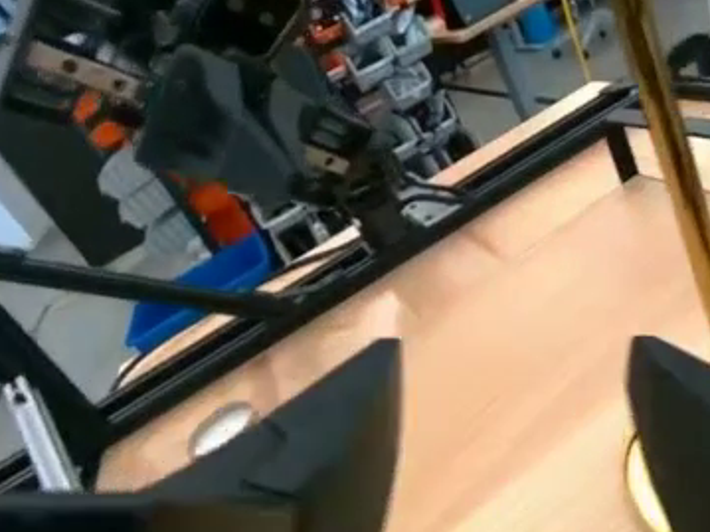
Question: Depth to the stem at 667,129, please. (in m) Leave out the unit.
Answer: 0.111

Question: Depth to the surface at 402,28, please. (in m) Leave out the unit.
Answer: 2.199

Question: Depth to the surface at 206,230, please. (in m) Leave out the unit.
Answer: 2.743

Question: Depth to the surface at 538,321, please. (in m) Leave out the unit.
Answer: 0.226

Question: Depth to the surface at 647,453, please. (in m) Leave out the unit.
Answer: 0.092

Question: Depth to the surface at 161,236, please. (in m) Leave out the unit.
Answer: 2.698

